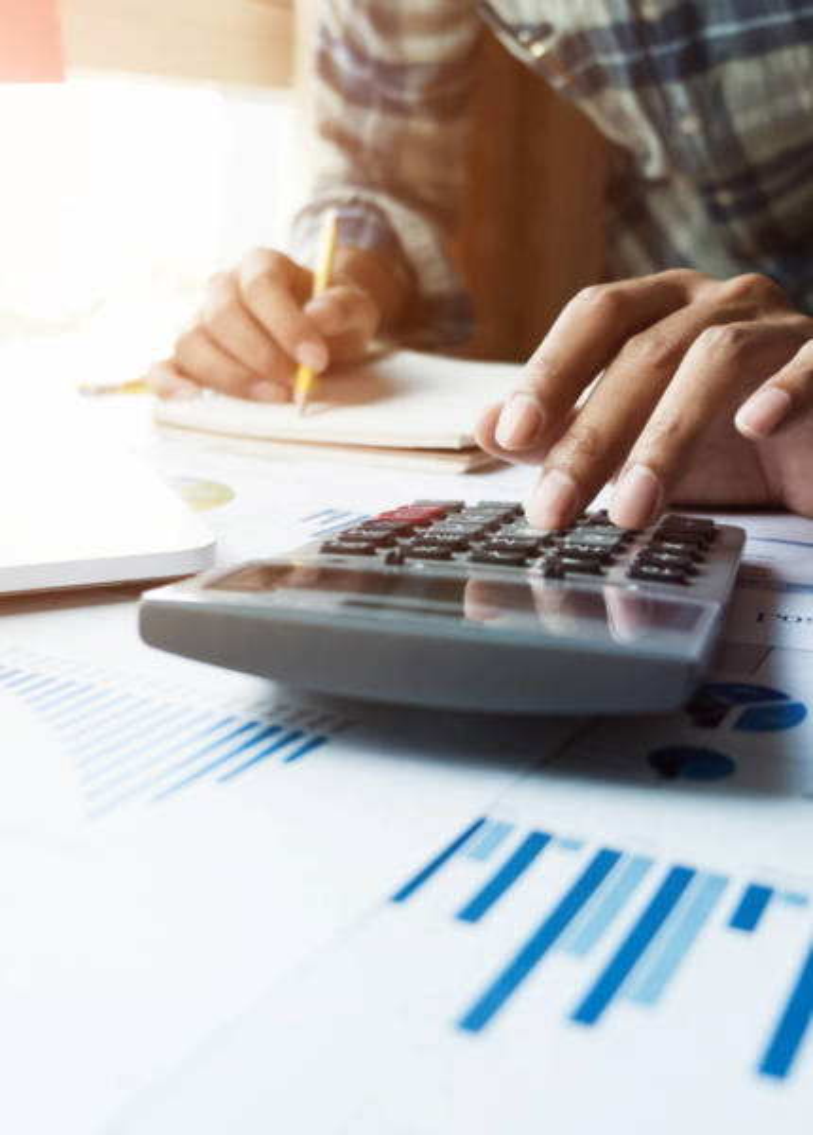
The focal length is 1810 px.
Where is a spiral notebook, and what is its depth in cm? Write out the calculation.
Location: (367, 415)
Edges: (159, 422), (511, 388)
Apparent size = √((511 - 159)² + (422 - 388)²) = 354 px
Physical size ≈ 14.1 cm
Distance = focal length · physical size / apparent size = 1810 · 14.1 / 354 = 72.1 cm
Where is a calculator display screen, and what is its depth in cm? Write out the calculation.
Location: (473, 600)
Edges: (208, 585), (696, 619)
Apparent size = √((696 - 208)² + (619 - 585)²) = 489 px
Physical size ≈ 12.7 cm
Distance = focal length · physical size / apparent size = 1810 · 12.7 / 489 = 47.0 cm
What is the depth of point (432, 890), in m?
0.416
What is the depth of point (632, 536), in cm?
53.4
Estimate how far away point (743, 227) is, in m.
1.015
